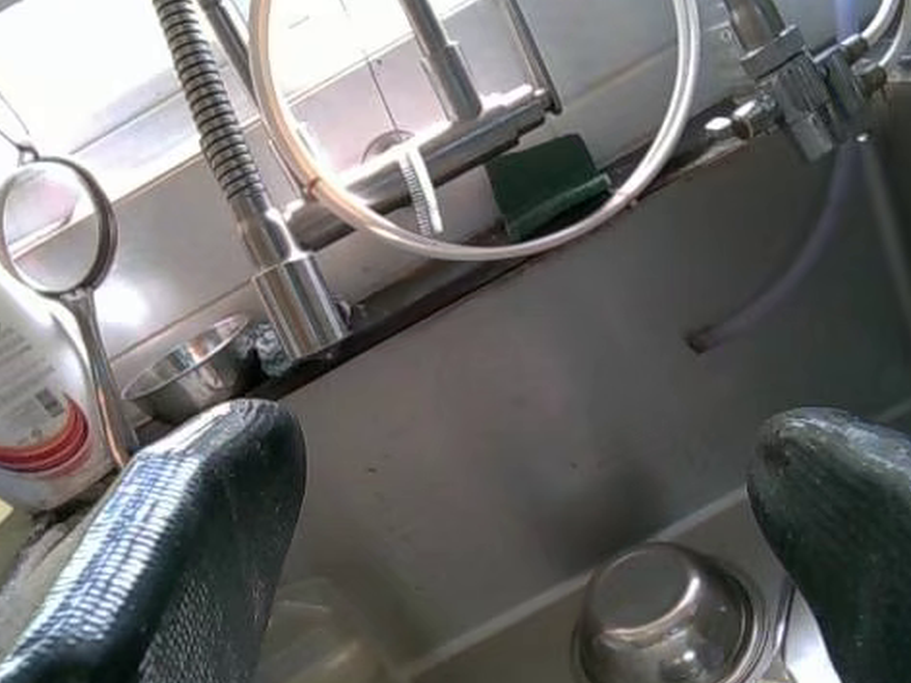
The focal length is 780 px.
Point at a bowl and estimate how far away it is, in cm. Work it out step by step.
Pixel: (209, 369)
Edges: (136, 404), (246, 349)
Apparent size = √((246 - 136)² + (404 - 349)²) = 123 px
Actual size ≈ 7.1 cm
Depth = focal length · actual size / apparent size = 780 · 7.1 / 123 = 45.0 cm
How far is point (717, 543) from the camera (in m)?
0.504
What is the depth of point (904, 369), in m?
0.507
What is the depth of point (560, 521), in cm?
51.2
